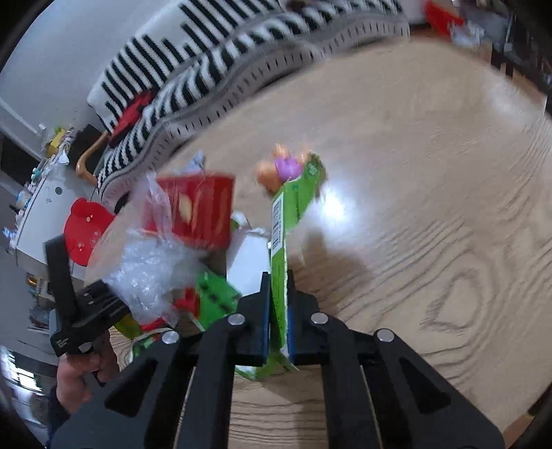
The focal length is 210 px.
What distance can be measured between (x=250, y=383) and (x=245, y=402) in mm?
22

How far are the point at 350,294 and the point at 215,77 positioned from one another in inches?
29.22

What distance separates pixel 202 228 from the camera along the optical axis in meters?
0.16

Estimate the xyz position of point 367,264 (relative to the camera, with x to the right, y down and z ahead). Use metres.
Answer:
(0.068, 0.028, 0.148)

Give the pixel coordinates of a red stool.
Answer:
(86, 231)

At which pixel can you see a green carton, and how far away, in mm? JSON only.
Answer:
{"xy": [286, 221], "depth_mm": 113}

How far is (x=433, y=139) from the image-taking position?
0.501ft

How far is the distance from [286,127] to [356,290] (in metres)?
0.21

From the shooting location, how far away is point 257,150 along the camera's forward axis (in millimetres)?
263

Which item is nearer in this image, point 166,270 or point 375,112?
point 166,270

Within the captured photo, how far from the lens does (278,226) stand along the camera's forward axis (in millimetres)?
114

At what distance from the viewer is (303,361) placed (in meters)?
0.07

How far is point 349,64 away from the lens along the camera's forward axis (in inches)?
10.15

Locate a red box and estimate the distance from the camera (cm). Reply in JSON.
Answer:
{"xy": [197, 211], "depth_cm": 16.1}

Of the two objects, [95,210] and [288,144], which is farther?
[95,210]

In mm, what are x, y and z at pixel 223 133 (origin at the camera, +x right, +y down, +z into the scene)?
(-91, -159, 329)

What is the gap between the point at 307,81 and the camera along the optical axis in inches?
11.16

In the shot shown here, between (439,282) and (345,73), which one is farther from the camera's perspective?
(345,73)

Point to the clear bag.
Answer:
[152,263]

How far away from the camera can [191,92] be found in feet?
1.95

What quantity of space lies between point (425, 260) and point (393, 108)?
172 mm
